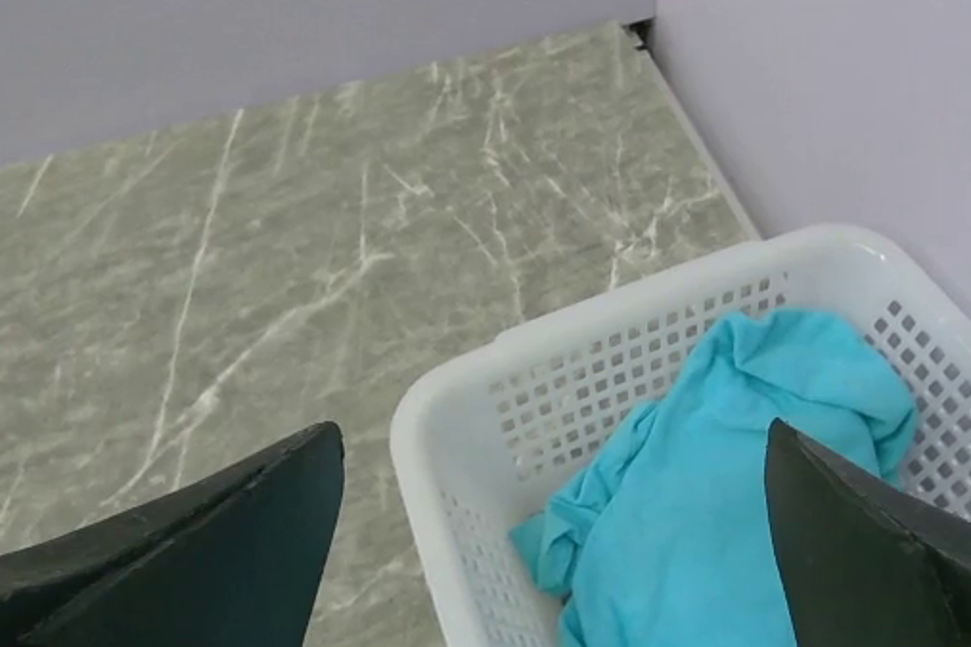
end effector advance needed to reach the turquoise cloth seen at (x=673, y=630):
4.3 cm.
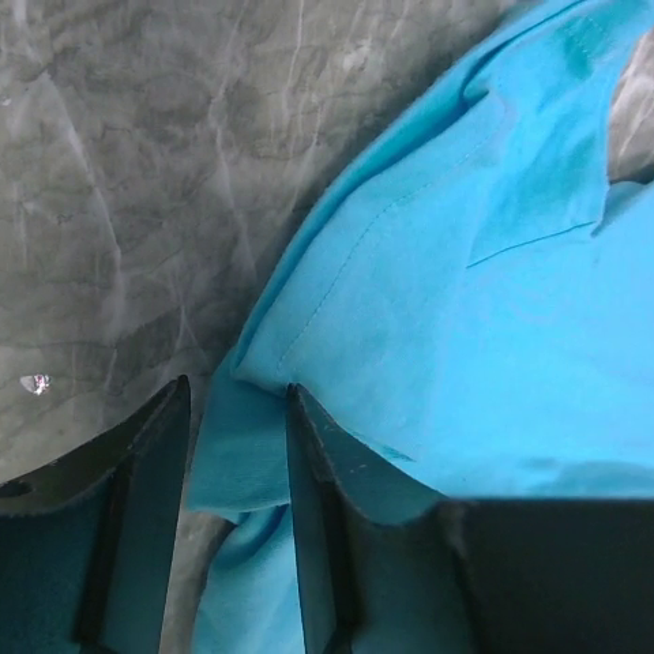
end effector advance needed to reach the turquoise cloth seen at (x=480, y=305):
4.7 cm.
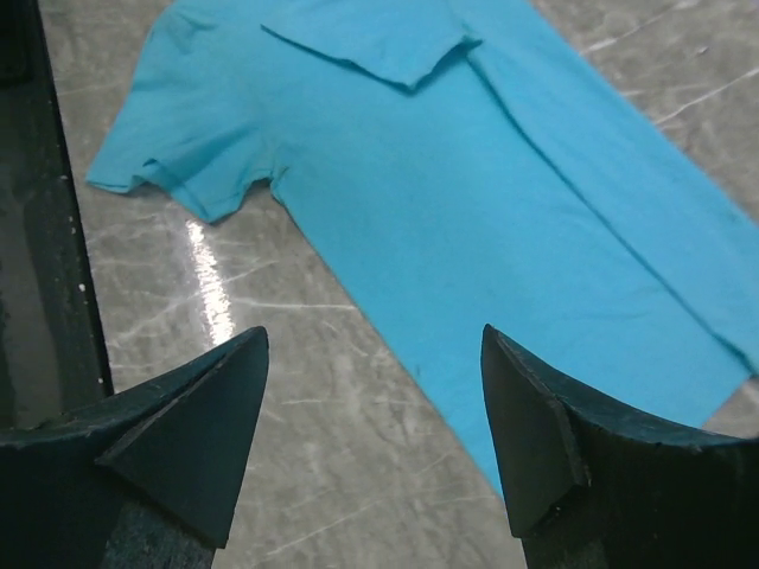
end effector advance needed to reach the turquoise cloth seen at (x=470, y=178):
25.8 cm.
